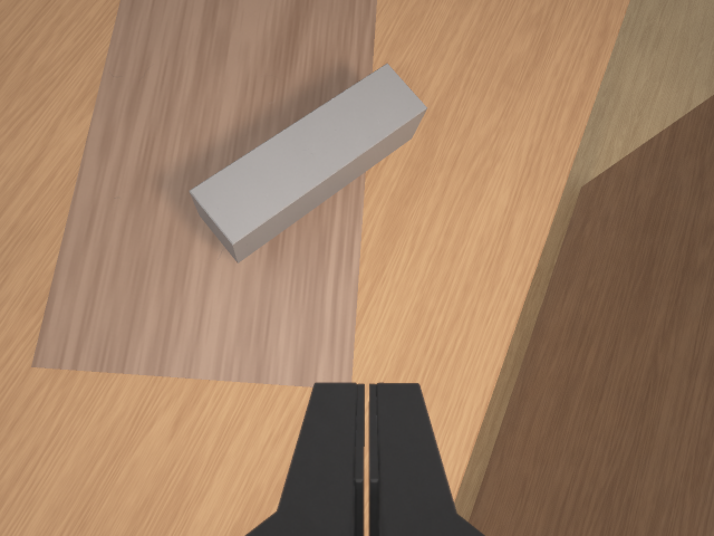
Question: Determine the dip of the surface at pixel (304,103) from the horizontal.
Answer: ~0 deg

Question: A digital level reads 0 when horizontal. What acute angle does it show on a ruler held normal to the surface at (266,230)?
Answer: ~0 deg

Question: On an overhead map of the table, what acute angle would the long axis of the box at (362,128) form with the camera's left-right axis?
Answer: ~40 deg

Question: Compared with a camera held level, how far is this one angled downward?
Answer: ~72 deg

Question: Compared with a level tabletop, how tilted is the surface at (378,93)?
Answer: ~0 deg

